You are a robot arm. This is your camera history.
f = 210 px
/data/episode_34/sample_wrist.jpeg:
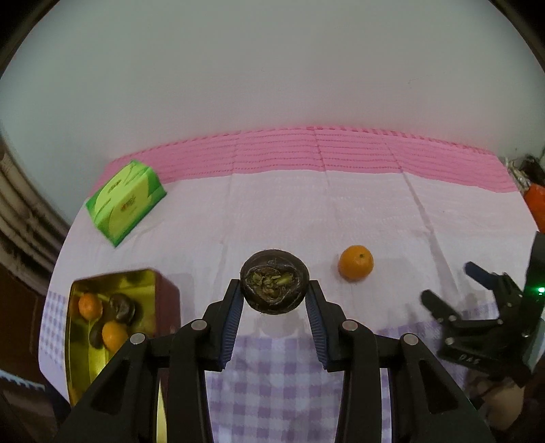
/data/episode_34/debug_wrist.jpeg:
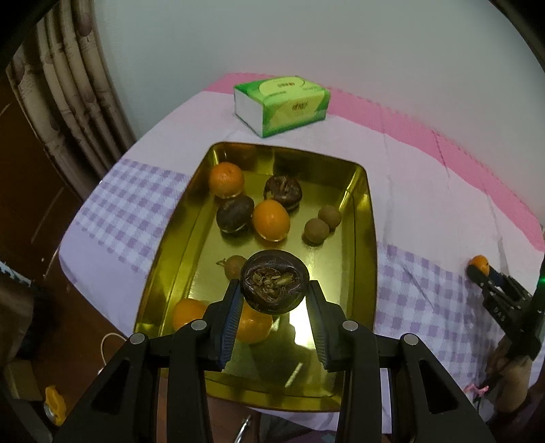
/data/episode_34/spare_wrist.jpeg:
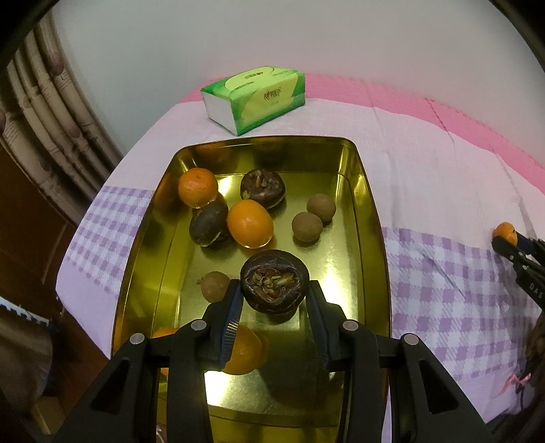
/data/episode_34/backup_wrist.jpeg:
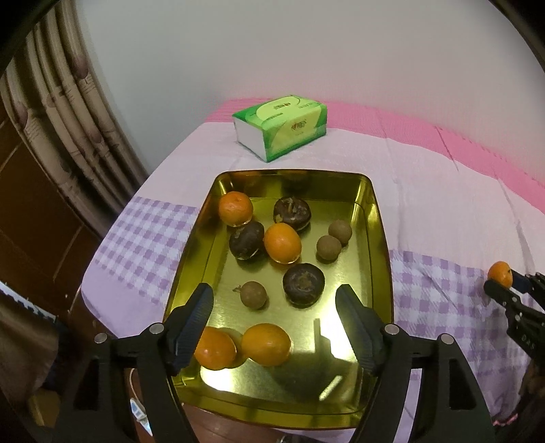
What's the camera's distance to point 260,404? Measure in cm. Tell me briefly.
Close to 13.7 cm.
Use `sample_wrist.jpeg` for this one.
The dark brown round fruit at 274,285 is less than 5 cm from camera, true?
no
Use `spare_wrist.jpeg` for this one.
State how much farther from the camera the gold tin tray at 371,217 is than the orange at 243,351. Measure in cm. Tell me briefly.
By about 2.4 cm.
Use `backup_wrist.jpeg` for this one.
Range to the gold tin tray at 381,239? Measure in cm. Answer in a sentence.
It's about 16.7 cm away.
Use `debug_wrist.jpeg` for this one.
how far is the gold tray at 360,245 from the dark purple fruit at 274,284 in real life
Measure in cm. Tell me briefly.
roughly 12.4 cm
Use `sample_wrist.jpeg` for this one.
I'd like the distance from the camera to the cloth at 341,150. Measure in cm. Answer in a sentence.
It's 35.9 cm away.
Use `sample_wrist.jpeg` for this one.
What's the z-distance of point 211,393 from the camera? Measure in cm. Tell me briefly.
Estimated at 16.5 cm.
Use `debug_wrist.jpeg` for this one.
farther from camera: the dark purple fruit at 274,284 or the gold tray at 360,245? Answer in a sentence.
The gold tray is the farther one.
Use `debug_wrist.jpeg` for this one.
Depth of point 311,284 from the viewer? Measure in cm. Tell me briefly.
Depth: 11.0 cm.
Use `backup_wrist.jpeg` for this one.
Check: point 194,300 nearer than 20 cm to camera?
yes
